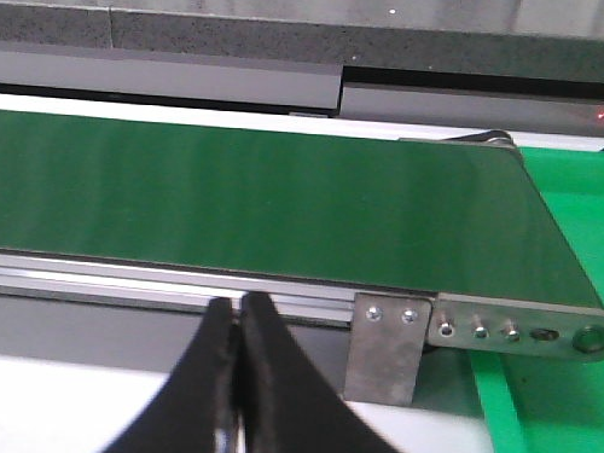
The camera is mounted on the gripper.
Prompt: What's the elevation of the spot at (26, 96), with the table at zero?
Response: 0 cm.

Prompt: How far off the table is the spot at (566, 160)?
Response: 3 cm.

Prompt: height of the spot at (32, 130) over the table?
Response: 7 cm.

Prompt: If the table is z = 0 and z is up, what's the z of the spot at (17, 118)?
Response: 7 cm.

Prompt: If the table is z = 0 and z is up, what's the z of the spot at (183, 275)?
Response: 7 cm.

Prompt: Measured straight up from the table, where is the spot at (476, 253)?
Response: 7 cm.

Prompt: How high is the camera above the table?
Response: 26 cm.

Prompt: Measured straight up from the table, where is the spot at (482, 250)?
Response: 7 cm.

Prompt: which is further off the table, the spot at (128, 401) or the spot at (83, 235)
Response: The spot at (83, 235).

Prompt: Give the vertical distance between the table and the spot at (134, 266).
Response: 7 cm.

